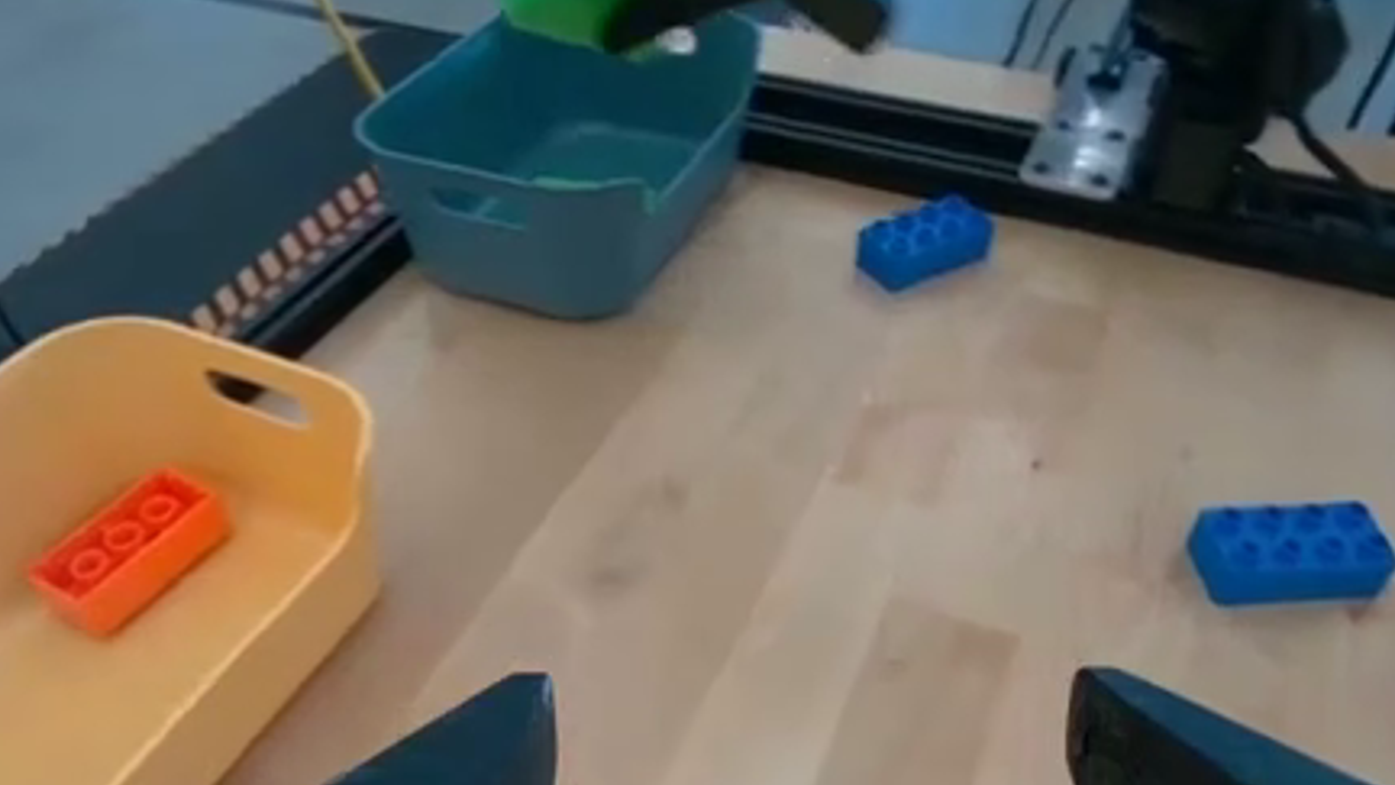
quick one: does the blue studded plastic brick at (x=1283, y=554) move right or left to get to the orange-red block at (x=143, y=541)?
left

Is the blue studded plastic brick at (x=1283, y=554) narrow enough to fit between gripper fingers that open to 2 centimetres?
No

